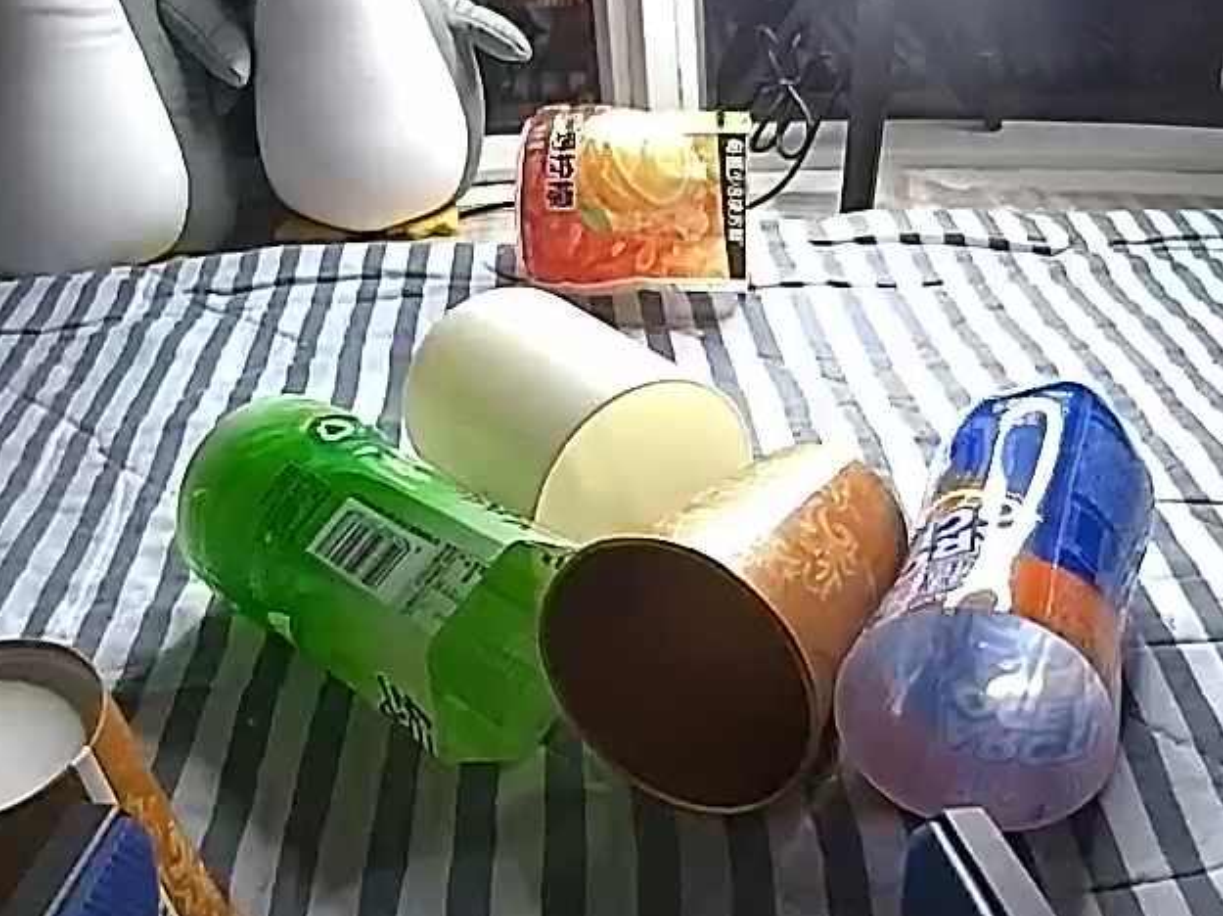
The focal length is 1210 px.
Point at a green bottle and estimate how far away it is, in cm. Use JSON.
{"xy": [317, 527], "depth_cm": 30.8}
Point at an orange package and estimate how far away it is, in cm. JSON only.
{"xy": [621, 190], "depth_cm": 49.0}
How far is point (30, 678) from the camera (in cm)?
22.0
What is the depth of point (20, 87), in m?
0.583
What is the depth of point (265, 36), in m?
0.612
